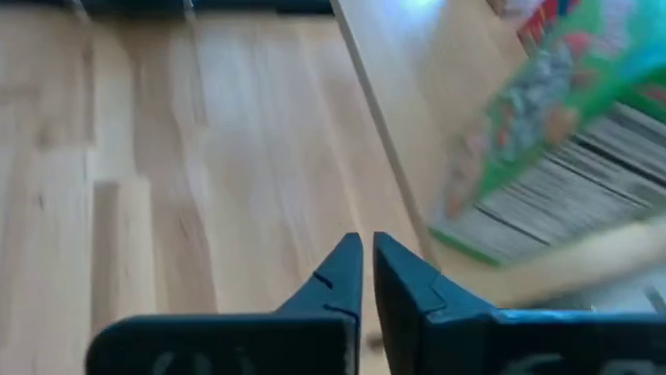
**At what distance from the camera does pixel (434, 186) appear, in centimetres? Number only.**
18.8

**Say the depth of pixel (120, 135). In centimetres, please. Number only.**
31.6

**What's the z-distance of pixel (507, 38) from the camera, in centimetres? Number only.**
26.6

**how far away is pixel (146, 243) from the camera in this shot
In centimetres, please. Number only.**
27.9

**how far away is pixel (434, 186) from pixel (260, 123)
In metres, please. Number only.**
0.227

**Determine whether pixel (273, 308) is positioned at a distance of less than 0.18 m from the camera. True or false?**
False.

